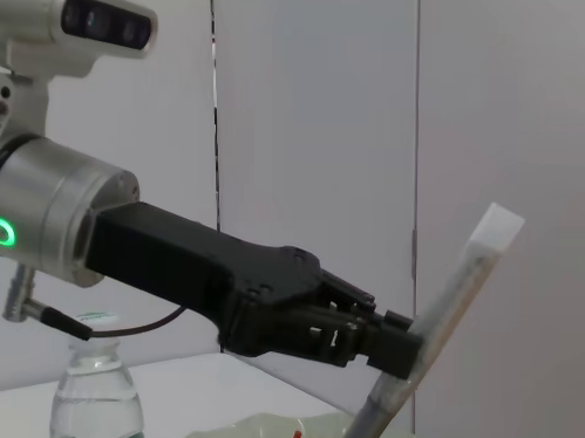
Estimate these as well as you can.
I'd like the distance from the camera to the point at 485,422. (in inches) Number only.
23.7
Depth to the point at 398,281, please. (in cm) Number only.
68.2
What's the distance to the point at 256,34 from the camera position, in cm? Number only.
86.6
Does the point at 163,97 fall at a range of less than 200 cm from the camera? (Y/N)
Y
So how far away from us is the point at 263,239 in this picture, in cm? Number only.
89.1
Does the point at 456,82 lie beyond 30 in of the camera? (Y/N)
N
